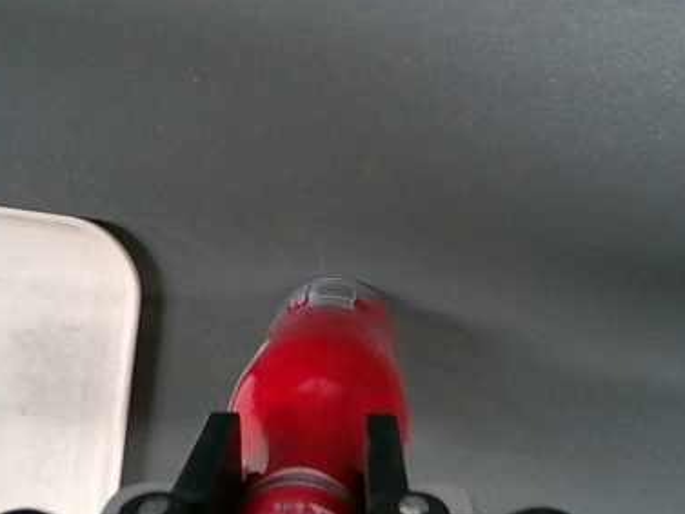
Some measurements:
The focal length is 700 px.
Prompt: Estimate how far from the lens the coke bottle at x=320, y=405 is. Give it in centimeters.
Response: approximately 17.0 centimeters

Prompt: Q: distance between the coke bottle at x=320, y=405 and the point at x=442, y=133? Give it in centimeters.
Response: approximately 15.8 centimeters

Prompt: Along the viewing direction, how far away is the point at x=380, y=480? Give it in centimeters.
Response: approximately 12.1 centimeters

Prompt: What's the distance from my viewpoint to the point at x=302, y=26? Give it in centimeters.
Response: approximately 28.8 centimeters

